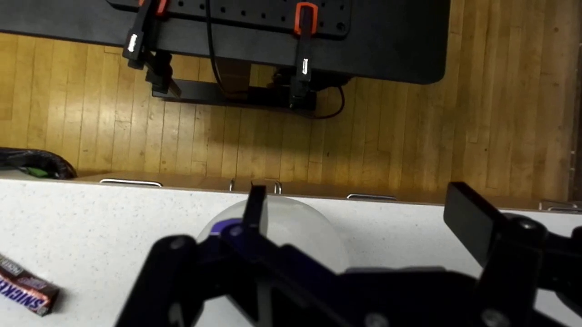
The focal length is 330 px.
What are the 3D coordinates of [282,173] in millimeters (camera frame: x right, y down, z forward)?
(-46, 36, 1388)

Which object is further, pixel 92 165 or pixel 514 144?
pixel 514 144

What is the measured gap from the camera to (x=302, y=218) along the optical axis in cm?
43.1

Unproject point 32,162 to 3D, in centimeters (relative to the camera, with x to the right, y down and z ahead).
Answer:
(-61.5, -0.4, 78.8)

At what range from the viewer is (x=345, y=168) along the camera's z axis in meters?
1.405

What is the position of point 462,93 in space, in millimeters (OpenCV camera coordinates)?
(729, -310, 1446)

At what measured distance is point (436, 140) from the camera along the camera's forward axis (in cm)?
144.2

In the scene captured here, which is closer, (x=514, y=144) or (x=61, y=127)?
(x=61, y=127)

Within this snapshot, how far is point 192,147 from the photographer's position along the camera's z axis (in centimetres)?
134.1

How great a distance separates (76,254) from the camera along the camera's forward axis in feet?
1.451

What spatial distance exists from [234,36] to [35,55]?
1.216 meters

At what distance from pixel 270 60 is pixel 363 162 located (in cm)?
103.0

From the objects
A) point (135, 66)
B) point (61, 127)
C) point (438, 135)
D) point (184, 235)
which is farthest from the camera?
point (438, 135)

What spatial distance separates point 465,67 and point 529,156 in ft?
1.646

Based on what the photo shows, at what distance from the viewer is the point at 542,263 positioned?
92 mm

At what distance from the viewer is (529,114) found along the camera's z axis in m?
1.496

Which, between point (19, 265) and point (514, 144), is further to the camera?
point (514, 144)

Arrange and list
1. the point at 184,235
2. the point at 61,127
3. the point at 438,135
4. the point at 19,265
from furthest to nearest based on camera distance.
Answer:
1. the point at 438,135
2. the point at 61,127
3. the point at 19,265
4. the point at 184,235

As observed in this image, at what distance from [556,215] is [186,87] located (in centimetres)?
114.0

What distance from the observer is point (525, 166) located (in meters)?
1.511

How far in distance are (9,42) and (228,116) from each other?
2.696 feet

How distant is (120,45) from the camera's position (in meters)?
0.413

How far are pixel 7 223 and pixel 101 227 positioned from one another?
112mm
